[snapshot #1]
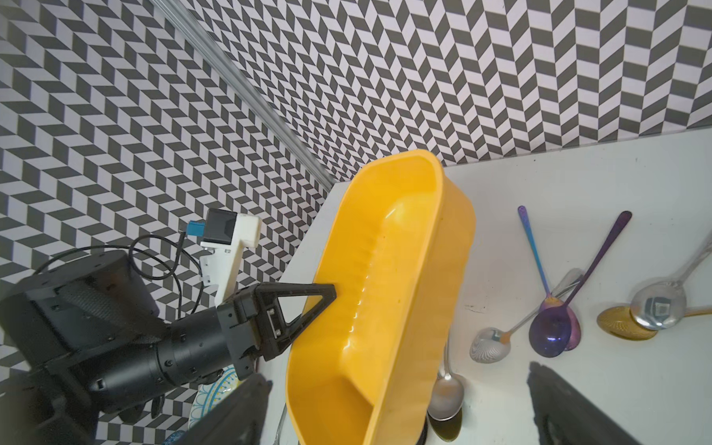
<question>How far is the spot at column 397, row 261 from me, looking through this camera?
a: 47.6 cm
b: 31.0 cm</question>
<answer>b</answer>
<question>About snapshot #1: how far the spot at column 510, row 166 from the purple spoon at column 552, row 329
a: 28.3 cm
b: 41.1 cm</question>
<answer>a</answer>
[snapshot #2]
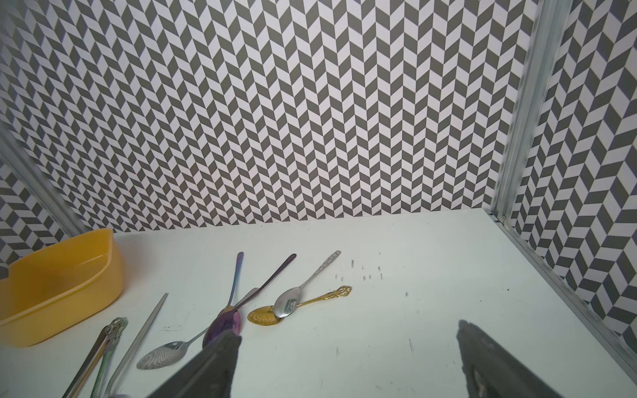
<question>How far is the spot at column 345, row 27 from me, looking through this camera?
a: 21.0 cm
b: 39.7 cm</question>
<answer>b</answer>
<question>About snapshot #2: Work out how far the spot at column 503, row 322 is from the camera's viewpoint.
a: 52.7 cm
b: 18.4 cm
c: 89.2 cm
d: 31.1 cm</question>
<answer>d</answer>
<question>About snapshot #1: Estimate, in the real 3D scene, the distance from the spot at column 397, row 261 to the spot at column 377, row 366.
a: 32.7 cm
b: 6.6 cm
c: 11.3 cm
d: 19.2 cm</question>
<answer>c</answer>
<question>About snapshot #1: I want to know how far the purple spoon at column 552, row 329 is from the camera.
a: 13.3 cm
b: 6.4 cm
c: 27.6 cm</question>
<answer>c</answer>
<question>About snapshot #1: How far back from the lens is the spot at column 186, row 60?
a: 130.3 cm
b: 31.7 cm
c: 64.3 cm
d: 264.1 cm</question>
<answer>c</answer>
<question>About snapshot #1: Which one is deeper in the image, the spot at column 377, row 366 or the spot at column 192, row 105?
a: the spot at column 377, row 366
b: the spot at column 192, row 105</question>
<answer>b</answer>
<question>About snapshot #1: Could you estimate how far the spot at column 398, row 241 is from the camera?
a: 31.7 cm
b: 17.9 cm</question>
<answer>a</answer>
